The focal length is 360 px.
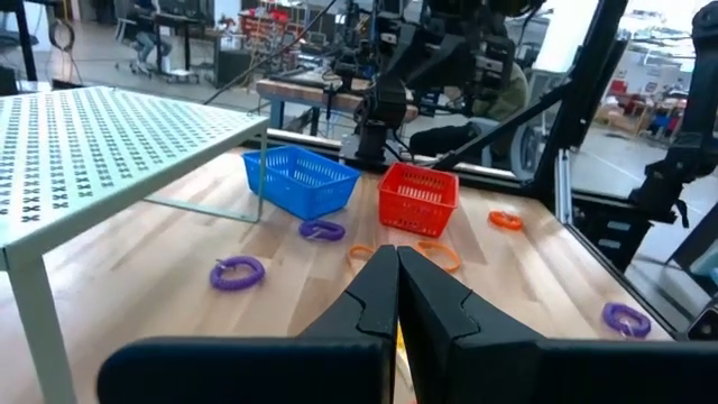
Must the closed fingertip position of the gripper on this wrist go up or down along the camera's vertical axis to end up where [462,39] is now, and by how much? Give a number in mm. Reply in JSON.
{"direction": "up", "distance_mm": 200}

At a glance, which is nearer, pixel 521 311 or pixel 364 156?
pixel 521 311

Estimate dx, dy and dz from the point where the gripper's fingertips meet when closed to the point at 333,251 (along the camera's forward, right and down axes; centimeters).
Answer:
(33.5, -4.3, 3.7)

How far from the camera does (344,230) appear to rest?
0.49 metres

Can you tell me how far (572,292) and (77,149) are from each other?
0.52 m

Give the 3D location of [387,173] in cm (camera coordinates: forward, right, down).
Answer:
(57.0, 4.1, -5.0)

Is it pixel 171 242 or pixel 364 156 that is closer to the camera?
pixel 171 242

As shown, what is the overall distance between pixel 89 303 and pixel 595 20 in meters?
0.83

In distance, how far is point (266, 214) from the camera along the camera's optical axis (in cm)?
50.4

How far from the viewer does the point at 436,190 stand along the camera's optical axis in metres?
0.64

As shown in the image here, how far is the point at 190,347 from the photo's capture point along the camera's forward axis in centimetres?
3.5

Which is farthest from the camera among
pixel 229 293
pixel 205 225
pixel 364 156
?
pixel 364 156

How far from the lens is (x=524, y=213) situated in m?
0.66

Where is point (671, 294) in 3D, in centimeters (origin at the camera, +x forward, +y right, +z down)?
(206.0, 177.8, 50.9)

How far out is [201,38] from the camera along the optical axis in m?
3.74

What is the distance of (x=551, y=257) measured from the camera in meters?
0.52

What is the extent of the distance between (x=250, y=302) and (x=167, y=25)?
14.116 feet

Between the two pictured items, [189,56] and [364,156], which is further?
[189,56]

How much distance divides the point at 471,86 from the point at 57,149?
0.40m

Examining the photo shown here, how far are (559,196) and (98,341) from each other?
72.3 cm

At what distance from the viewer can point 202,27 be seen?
12.066ft

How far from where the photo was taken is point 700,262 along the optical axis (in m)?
2.24

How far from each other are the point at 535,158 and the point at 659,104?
341.5 cm

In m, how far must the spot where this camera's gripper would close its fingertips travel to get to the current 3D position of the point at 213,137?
0.28

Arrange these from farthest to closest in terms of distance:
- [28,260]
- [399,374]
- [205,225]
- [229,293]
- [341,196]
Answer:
[341,196] > [205,225] > [229,293] > [399,374] > [28,260]

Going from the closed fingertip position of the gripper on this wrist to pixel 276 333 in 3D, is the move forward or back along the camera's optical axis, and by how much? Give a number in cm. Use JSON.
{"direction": "forward", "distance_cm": 20.3}

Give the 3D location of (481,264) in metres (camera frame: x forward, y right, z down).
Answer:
(0.472, 0.157, 0.076)
